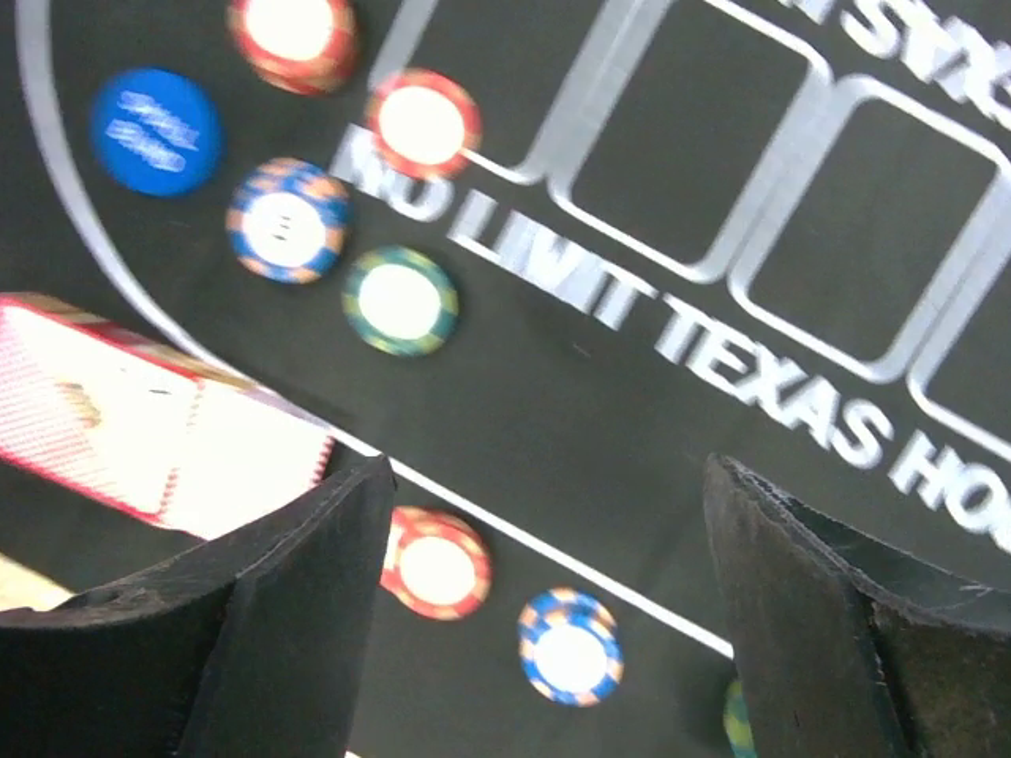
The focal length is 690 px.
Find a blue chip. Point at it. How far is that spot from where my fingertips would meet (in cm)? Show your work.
Where the fingertips would meet: at (544, 510), depth ≈ 14.8 cm
Blue chip: at (157, 119), depth ≈ 27.1 cm
Forward = object depth − fingertip depth = 27.1 − 14.8 = 12.3 cm
Right of the fingertips ≈ -15.6 cm
Down from the fingertips ≈ -13.4 cm
Distance = √(forward² + right² + down²) = √(12.3² + (-15.6)² + (-13.4)²) = 24.0 cm
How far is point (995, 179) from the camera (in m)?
0.251
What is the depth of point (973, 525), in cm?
27.0
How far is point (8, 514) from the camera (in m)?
0.307
